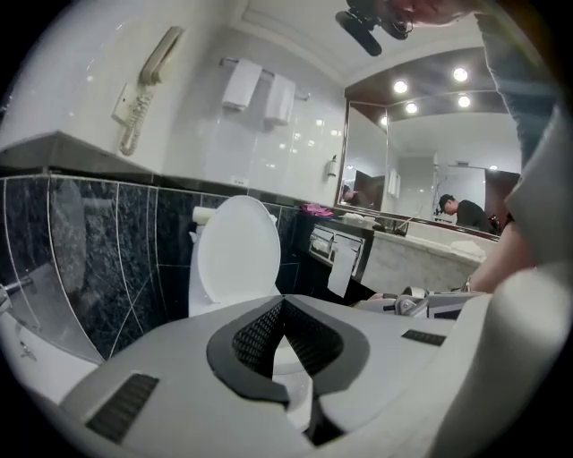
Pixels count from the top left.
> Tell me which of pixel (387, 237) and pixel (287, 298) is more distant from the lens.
Pixel (387, 237).
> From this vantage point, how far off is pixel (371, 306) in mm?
Around 137 mm.
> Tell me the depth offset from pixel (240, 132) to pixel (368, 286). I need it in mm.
Around -168 mm.
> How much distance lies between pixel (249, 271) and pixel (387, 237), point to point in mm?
Around 566 mm.
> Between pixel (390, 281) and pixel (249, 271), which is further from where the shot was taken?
Pixel (249, 271).
